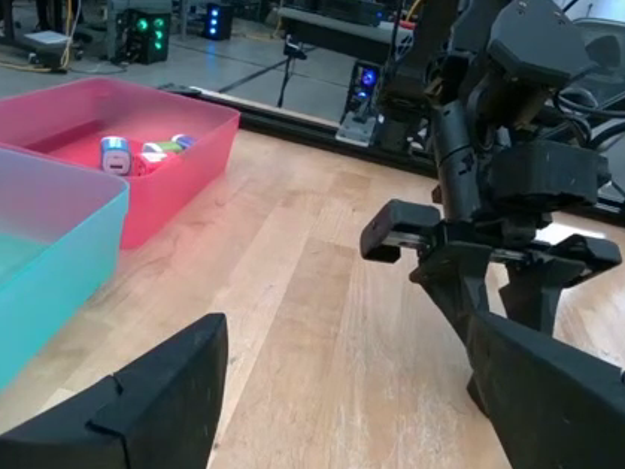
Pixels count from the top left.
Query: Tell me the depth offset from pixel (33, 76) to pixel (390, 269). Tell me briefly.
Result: Close to -313.9 centimeters.
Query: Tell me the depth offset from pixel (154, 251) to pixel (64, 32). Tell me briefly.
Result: Close to 367.3 centimeters.
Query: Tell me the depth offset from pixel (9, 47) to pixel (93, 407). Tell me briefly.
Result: Close to -369.9 centimeters.
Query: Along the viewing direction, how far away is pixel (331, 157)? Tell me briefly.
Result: 71.0 centimeters or so.
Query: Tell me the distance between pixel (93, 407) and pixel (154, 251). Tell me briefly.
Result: About 35.4 centimeters apart.
